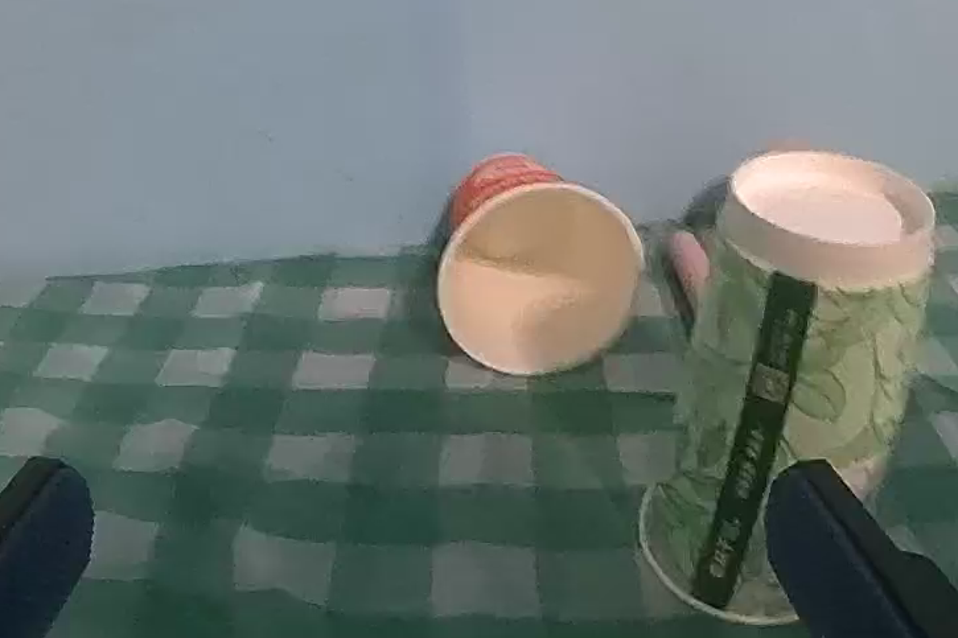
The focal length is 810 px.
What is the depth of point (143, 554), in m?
0.270
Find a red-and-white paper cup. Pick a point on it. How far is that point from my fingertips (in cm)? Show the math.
Where the fingertips would meet: pixel (422, 437), depth ≈ 13.1 cm
Red-and-white paper cup: pixel (537, 278), depth ≈ 41.2 cm
Forward = object depth − fingertip depth = 41.2 − 13.1 = 28.1 cm
Right of the fingertips ≈ 5.8 cm
Down from the fingertips ≈ -0.8 cm
Distance = √(forward² + right² + down²) = √(28.1² + 5.8² + (-0.8)²) = 28.7 cm
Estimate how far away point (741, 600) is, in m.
0.224
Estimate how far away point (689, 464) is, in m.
0.229
